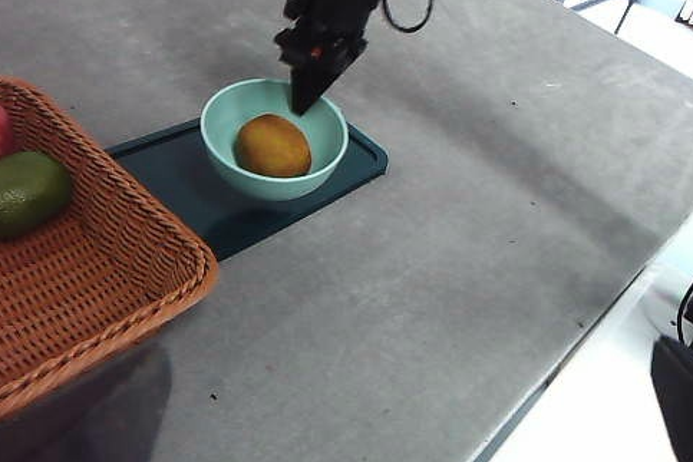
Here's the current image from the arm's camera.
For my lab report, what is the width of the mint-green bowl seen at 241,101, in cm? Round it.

12

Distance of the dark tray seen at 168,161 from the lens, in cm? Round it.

61

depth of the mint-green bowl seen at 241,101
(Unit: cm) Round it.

60

